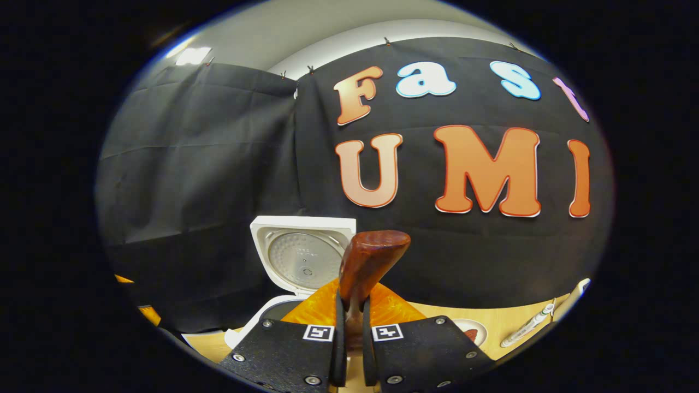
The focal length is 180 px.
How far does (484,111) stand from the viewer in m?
0.380

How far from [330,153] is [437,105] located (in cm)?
53.0

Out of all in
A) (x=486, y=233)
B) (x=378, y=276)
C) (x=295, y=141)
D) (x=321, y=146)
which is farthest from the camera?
(x=295, y=141)

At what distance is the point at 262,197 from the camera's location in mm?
881

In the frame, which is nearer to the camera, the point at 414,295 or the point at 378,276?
the point at 378,276

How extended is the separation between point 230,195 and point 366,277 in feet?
3.140

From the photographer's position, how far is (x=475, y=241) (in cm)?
45.5

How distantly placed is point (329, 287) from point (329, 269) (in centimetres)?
25.9

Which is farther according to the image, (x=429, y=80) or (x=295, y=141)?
(x=295, y=141)

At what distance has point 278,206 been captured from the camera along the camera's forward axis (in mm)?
914

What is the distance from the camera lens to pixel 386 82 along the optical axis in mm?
563

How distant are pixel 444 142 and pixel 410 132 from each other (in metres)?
0.127

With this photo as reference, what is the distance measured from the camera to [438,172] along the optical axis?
50.9 cm

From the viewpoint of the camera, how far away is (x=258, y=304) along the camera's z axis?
31.08 inches

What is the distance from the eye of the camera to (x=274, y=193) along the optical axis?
904mm

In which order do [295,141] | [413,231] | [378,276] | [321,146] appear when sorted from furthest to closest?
[295,141] → [321,146] → [413,231] → [378,276]

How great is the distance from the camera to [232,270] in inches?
29.40

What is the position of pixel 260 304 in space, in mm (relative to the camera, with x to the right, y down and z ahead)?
(-582, 755, 799)

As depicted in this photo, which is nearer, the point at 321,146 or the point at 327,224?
the point at 327,224

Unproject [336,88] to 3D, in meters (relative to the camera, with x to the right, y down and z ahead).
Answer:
(-0.082, -0.644, 0.717)

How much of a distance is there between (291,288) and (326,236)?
238 mm

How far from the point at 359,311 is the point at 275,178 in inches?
37.33

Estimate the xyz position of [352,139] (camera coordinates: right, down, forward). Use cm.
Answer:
(0.2, -29.1, 70.5)
